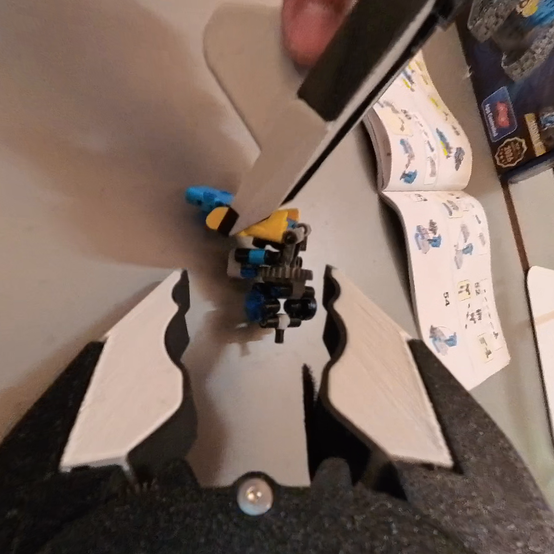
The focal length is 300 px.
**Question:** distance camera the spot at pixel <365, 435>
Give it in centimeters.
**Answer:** The camera is 6.3 centimeters from the spot at pixel <365, 435>.

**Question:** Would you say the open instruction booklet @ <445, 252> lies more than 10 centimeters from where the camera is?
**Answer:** Yes.

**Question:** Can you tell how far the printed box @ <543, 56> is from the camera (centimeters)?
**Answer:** 35.2 centimeters, roughly.

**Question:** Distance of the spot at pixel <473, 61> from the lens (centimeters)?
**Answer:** The spot at pixel <473, 61> sits about 41.1 centimeters away.

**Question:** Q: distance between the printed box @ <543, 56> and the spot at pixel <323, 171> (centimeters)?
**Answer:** Around 30.0 centimeters, point to point.

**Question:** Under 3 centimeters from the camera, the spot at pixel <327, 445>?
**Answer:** No.

